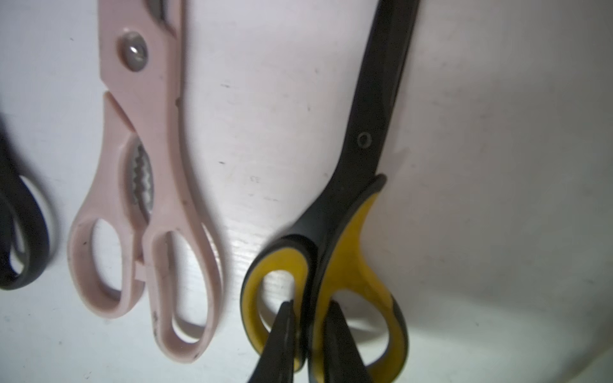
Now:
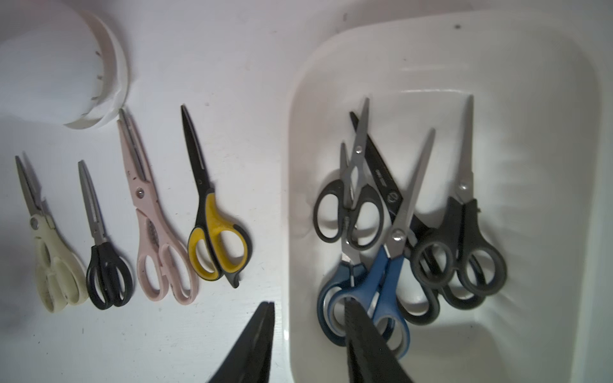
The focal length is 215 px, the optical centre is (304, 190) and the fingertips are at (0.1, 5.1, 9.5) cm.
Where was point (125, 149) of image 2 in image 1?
out of view
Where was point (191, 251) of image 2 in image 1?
[249, 286]
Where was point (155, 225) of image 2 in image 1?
[153, 165]
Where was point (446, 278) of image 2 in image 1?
out of view
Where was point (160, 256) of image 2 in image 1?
[143, 243]
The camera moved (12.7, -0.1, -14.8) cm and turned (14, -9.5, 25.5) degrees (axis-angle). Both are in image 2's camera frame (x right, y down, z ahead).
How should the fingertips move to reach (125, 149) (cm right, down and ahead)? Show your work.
Match in image 1: out of view, so can't triangulate
Estimated depth ≈ 23.7 cm
Right of the camera ≈ -19.8 cm
Down from the camera ≈ -4.2 cm
From the fingertips = (right, down, depth) - fingertips = (-19.8, -4.2, 23.7) - (0.1, 5.1, 9.5) = (-19.9, -9.3, 14.2) cm
Between the fingers? no
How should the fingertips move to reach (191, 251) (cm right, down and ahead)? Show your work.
Match in image 1: (249, 286)
Lens distortion: small
With the camera's turn undone = (249, 286) rotated by (-14, 9.5, -25.5) degrees = (345, 364)
Parallax in x = 345 - 191 = 154 px
Pixels from centre = 345 - 304 = 41 px
Depth = (focal length × move right - pixels from centre × move ahead) / parallax = (215 × 12.7 - 41 × (-14.8)) / 154 = (2730.5 - (-606.8)) / 154 = 3337.3 / 154 = 21.7 cm
Right of the camera ≈ -11.5 cm
Down from the camera ≈ 5.8 cm
From the fingertips = (right, down, depth) - fingertips = (-11.5, 5.8, 21.7) - (0.1, 5.1, 9.5) = (-11.6, 0.7, 12.2) cm
Between the fingers? no
